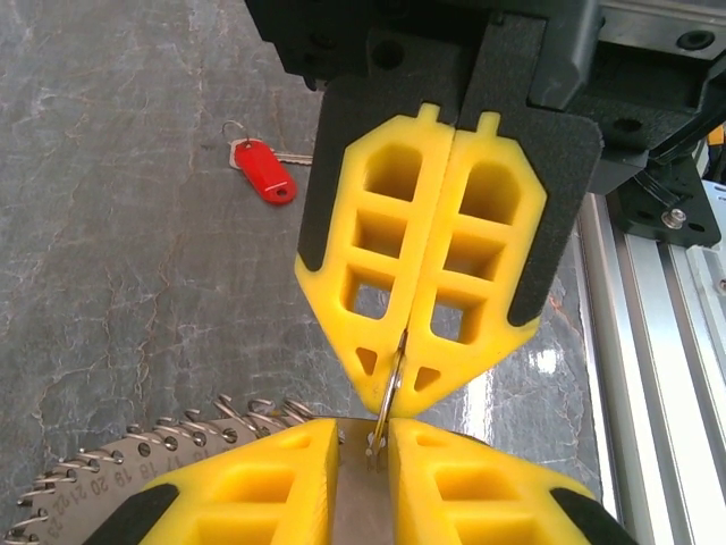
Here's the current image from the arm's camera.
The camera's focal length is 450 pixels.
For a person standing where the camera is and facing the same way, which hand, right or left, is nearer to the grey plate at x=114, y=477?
left
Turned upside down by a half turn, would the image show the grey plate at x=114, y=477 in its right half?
yes
